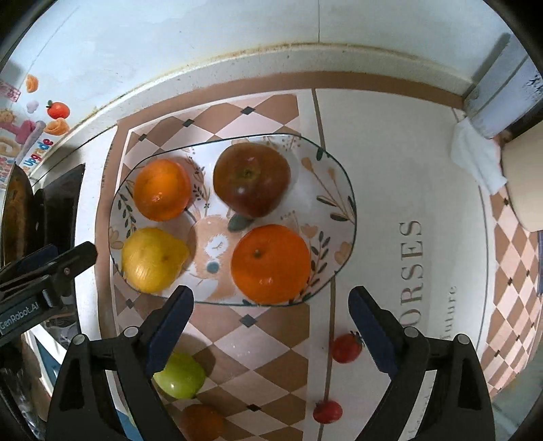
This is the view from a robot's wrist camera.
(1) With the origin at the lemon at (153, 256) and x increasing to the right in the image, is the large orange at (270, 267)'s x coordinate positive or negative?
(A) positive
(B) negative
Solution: A
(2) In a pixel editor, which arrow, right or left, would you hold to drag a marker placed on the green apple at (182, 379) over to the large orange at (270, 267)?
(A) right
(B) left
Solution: A
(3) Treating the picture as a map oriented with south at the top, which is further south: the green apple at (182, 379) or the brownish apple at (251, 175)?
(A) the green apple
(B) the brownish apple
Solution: B
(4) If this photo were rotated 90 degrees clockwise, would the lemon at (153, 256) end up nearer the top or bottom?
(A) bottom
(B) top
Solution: B
